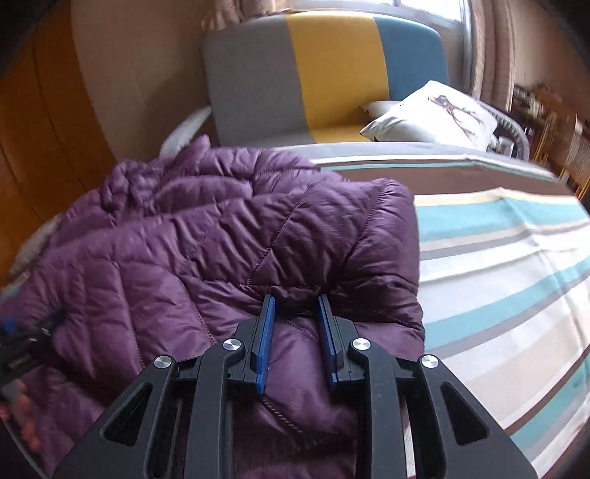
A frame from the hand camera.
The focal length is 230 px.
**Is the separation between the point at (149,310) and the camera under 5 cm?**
no

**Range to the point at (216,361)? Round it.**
Its depth is about 7 cm.

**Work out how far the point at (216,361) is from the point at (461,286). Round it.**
Looks like 16 cm.

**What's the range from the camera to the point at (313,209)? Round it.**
About 13 cm.

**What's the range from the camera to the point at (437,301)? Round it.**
About 13 cm from the camera.

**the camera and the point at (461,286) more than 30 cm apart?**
no

